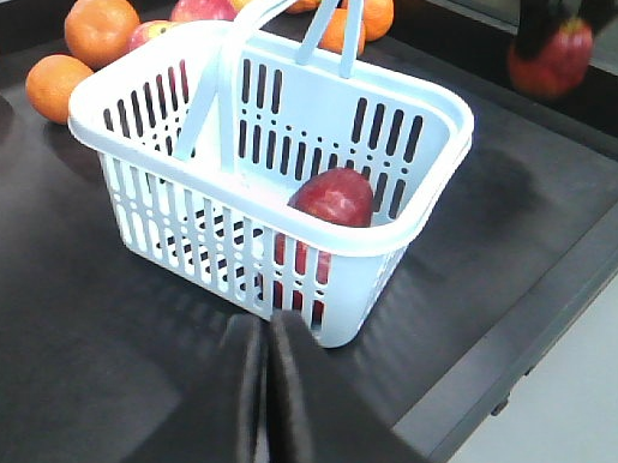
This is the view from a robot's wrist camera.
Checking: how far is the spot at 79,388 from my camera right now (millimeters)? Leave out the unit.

427

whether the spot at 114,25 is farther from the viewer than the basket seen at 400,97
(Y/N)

Y

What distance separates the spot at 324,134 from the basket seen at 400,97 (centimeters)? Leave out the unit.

8.4

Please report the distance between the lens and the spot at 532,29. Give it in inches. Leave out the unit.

22.3

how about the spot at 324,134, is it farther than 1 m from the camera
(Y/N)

N

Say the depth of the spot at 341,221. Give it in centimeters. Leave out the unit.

46.9

